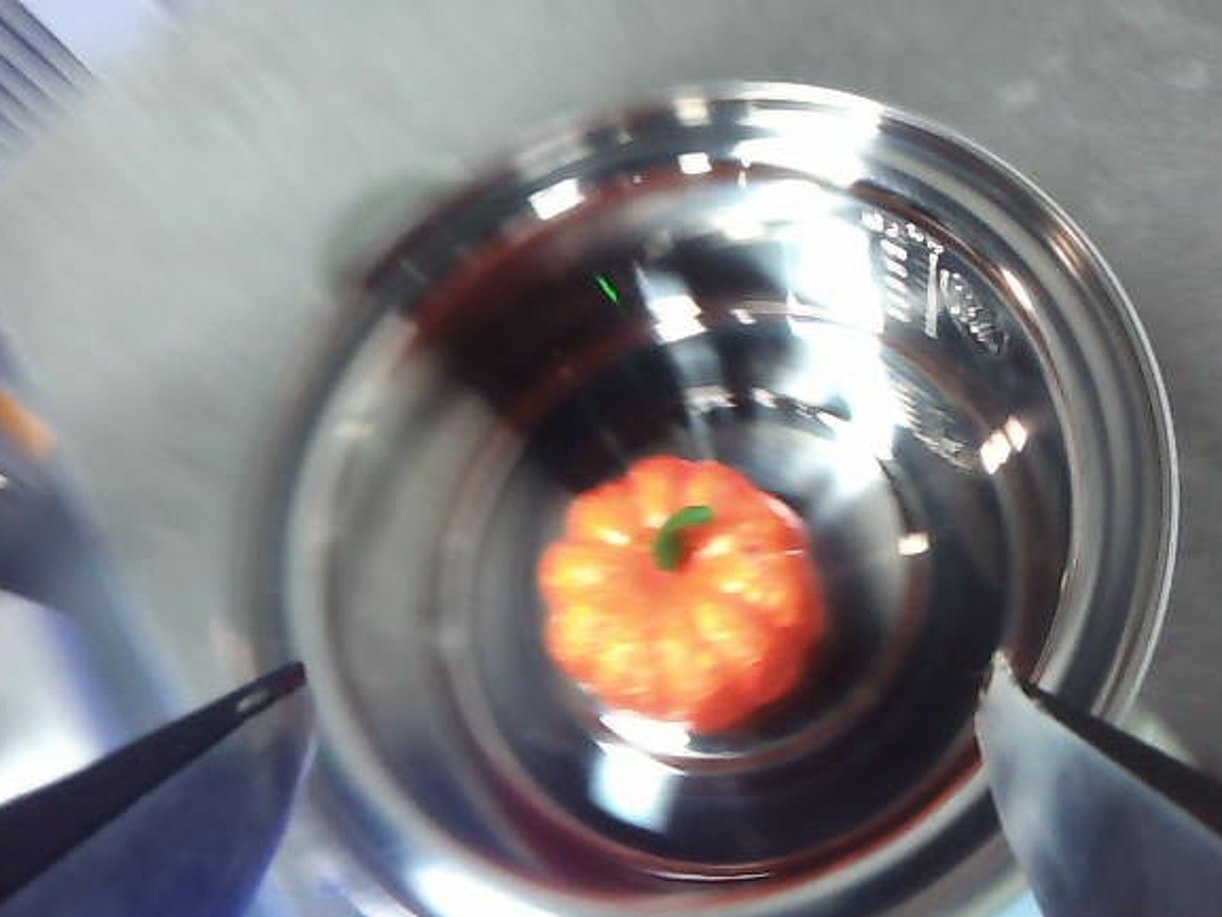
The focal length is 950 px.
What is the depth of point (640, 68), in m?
0.471
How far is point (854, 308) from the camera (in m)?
0.305
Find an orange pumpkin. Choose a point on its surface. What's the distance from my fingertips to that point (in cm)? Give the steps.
Where the fingertips would meet: at (649, 689), depth: about 13.4 cm
Orange pumpkin: at (680, 591), depth: about 28.0 cm
Ahead = object depth - fingertip depth = 28.0 - 13.4 = 14.6 cm
Right of the fingertips: about 0.9 cm
Down from the fingertips: about 0.0 cm
Total distance = sqrt(ahead^2 + right^2 + down^2) = sqrt(14.6^2 + 0.9^2 + 0.0^2) = 14.6 cm
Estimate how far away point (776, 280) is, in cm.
31.1
